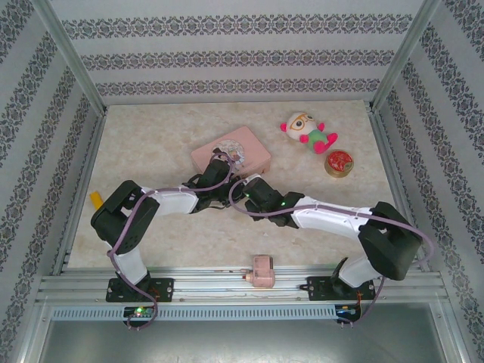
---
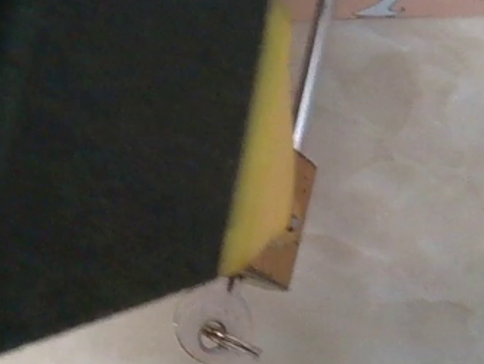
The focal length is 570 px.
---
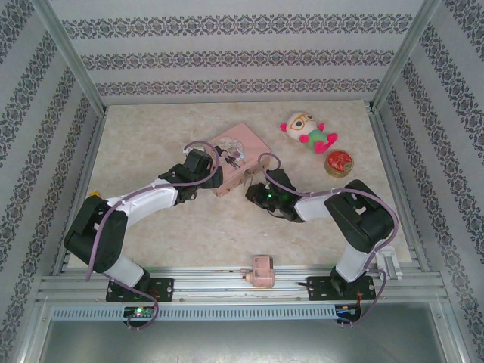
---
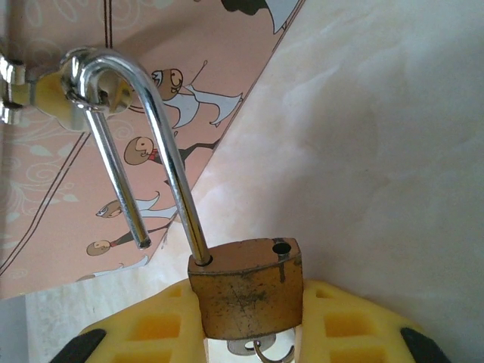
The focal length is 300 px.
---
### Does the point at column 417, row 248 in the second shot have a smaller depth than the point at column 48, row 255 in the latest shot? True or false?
False

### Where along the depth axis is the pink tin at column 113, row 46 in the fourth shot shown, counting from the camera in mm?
74 mm

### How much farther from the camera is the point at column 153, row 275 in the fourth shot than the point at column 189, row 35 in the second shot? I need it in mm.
106 mm

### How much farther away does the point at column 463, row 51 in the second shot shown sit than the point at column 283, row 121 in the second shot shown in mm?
107 mm

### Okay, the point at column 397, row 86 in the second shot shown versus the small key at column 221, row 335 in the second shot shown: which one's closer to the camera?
The small key at column 221, row 335 in the second shot shown

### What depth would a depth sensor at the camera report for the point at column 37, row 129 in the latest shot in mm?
83 mm

